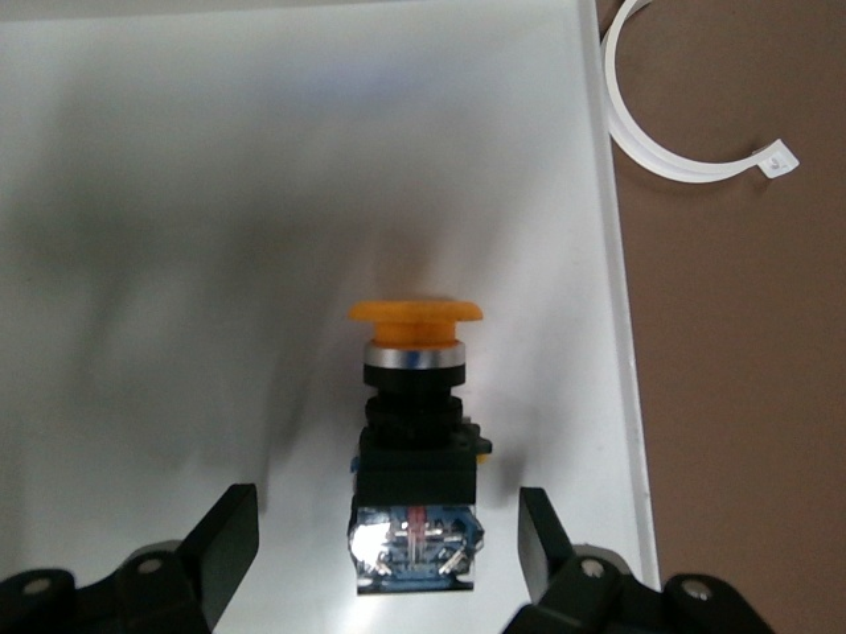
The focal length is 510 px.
Estimate the sideways and vertical offset of the small orange-capped push button seen at <406, 324> from the gripper's line of sight. (in millimeters)
5 mm right and 61 mm up

